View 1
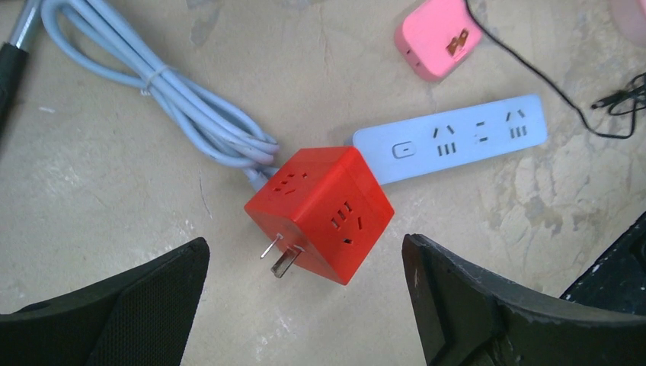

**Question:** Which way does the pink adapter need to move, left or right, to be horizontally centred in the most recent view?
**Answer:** Left

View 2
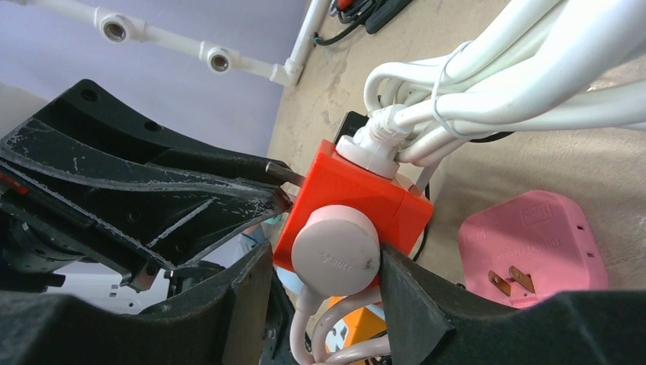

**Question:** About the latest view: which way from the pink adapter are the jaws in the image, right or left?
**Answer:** Left

